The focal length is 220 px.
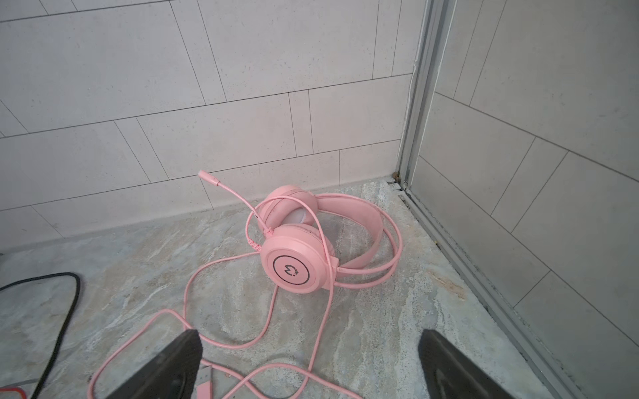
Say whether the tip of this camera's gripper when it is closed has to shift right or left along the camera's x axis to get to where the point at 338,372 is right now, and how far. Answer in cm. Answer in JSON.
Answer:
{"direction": "right", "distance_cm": 3.8}

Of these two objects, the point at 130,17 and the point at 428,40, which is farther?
the point at 428,40

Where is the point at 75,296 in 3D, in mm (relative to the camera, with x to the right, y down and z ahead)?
(-386, 125, 372)

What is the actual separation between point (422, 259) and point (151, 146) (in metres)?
0.52

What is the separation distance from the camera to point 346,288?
0.34 m

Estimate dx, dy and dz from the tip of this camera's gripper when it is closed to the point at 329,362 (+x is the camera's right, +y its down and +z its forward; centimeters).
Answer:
(2.8, 11.6, 17.5)

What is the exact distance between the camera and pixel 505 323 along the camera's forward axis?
30.3 cm

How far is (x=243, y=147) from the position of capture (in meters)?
0.46

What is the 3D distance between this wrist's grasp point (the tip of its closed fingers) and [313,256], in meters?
0.18

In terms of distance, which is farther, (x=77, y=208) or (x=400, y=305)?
(x=77, y=208)

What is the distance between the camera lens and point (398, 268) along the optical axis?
1.158 feet

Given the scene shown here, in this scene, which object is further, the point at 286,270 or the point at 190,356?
the point at 286,270

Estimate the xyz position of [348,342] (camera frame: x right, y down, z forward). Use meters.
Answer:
(0.052, 0.151, 0.284)

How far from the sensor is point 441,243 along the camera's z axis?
0.40 m

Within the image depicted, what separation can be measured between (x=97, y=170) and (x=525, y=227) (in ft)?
2.38

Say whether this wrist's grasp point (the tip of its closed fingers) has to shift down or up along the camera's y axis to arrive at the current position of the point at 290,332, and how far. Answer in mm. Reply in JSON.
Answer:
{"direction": "down", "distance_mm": 96}

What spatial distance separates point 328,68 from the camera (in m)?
0.40

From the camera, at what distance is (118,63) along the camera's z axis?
1.145 feet

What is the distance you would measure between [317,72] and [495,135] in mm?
297

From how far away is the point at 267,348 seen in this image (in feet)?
0.94

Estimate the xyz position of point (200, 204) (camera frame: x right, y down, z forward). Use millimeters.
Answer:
(-250, -22, 523)

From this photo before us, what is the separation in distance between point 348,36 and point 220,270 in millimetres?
429

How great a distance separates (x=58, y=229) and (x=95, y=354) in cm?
35.7

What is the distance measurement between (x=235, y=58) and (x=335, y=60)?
170 mm

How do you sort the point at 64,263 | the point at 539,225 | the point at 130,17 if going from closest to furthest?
the point at 539,225, the point at 130,17, the point at 64,263

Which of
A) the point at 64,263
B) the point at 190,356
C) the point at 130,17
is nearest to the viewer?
the point at 190,356

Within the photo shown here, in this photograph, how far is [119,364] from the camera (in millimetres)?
290
